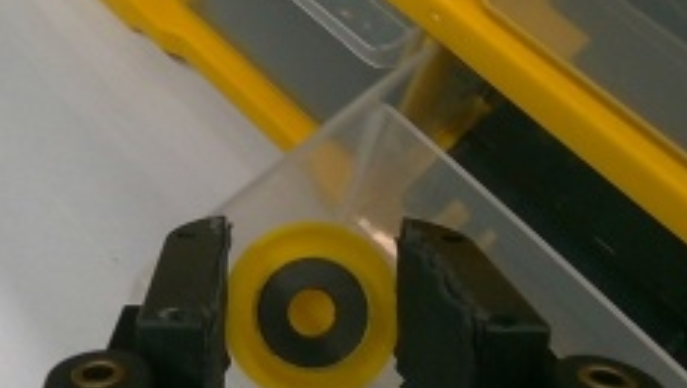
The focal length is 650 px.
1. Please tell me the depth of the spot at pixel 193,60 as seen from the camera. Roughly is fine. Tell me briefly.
About 10 inches.
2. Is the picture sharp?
No, it's rather soft and grainy.
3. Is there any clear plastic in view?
Yes, there is.
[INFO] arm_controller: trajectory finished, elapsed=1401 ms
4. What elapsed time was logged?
1401 ms
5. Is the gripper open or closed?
The gripper is partly open, with its jaws on either side of a round object.
